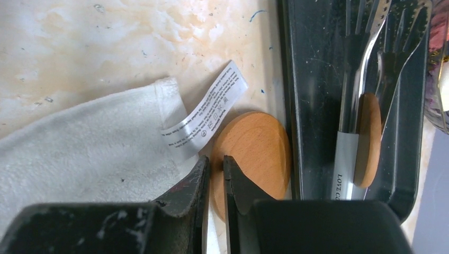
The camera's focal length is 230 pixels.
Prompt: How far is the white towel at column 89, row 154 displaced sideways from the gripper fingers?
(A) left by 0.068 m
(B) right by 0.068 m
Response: (A)

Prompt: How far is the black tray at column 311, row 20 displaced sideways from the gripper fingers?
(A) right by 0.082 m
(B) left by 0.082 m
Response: (A)

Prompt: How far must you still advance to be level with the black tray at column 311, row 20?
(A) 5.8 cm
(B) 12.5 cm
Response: (B)

